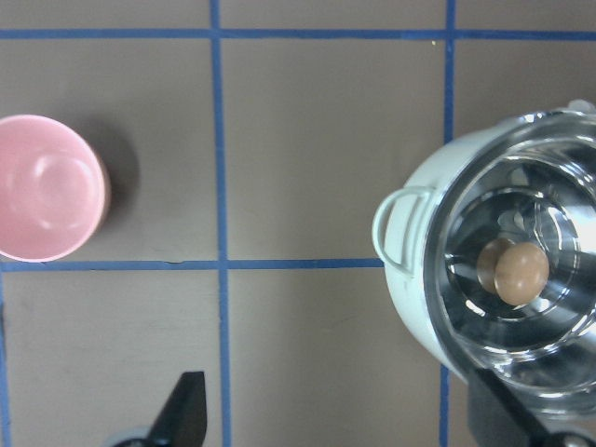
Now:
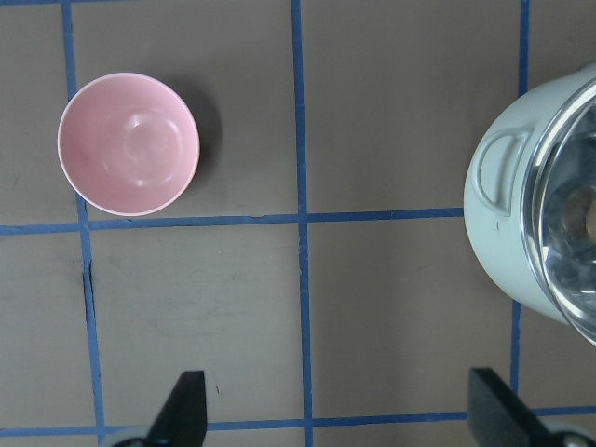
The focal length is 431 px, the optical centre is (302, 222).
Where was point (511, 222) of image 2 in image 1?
[414, 283]
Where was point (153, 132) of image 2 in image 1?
[63, 174]
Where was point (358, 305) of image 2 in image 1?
[280, 356]
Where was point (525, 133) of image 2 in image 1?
[427, 192]
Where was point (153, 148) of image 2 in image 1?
[67, 190]
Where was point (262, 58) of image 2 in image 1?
[182, 100]
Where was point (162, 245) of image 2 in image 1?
[76, 289]
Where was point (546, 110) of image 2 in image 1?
[450, 169]
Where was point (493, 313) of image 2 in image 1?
[420, 367]
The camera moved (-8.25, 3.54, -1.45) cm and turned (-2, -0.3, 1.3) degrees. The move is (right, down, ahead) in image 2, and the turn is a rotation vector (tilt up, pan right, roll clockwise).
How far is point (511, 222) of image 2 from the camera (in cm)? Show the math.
In image 1: (414, 283)
Lens distortion: small
With the camera's turn undone = (414, 283) rotated by (2, 0.3, -1.3) degrees = (417, 265)
Parallax in x = 417 − 511 = -94 px
Pixels from centre = 417 − 302 = 115 px
Depth = (focal length × move right − pixels from centre × move ahead) / parallax = (431 × (-8.25) − 115 × (-1.45)) / (-94) = (-3555.75 − (-166.75)) / (-94) = -3389 / (-94) = 36.1 cm
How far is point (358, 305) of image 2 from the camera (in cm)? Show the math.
In image 1: (280, 356)
Lens distortion: small
With the camera's turn undone = (280, 356) rotated by (2, 0.3, -1.3) degrees = (285, 340)
Parallax in x = 285 − 358 = -73 px
Pixels from centre = 285 − 302 = -17 px
Depth = (focal length × move right − pixels from centre × move ahead) / parallax = (431 × (-8.25) − (-17) × (-1.45)) / (-73) = (-3555.75 − 24.65) / (-73) = -3580.4 / (-73) = 49.0 cm
